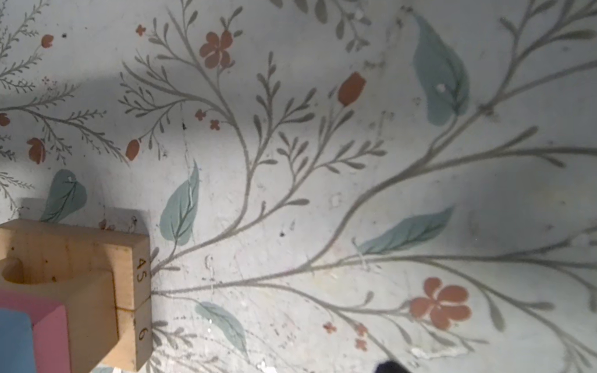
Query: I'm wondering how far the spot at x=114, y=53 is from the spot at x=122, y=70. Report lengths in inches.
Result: approximately 0.3 inches
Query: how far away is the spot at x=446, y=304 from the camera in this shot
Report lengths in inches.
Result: approximately 5.6 inches
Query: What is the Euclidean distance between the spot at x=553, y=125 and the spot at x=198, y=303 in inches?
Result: approximately 4.9 inches
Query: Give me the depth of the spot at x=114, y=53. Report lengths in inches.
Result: approximately 5.6 inches
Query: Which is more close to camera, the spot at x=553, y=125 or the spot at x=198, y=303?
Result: the spot at x=553, y=125
